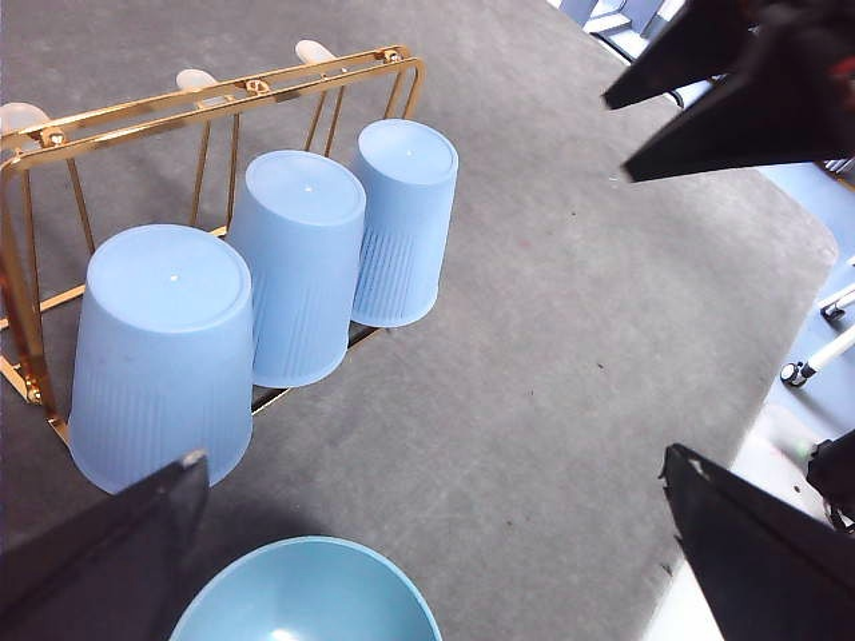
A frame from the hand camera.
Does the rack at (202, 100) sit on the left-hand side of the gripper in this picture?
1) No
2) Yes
2
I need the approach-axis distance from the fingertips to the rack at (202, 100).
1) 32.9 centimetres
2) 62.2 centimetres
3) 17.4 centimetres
3
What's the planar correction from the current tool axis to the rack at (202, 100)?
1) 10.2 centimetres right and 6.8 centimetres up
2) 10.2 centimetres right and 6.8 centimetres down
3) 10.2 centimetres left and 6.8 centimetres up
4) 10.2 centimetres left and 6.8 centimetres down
3
